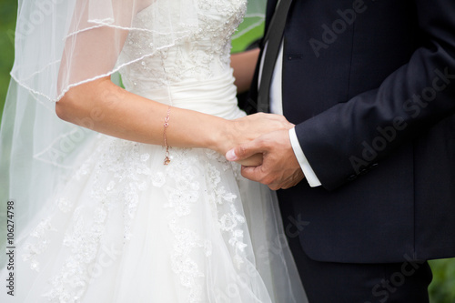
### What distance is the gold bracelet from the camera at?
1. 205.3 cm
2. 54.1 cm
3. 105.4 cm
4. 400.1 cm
3. 105.4 cm

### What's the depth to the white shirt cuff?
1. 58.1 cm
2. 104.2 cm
2. 104.2 cm

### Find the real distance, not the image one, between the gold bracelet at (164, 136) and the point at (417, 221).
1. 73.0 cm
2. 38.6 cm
2. 38.6 cm

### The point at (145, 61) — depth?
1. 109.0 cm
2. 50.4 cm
1. 109.0 cm

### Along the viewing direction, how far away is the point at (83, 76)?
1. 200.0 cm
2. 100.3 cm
2. 100.3 cm

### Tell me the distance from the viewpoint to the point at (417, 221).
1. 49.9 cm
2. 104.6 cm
2. 104.6 cm

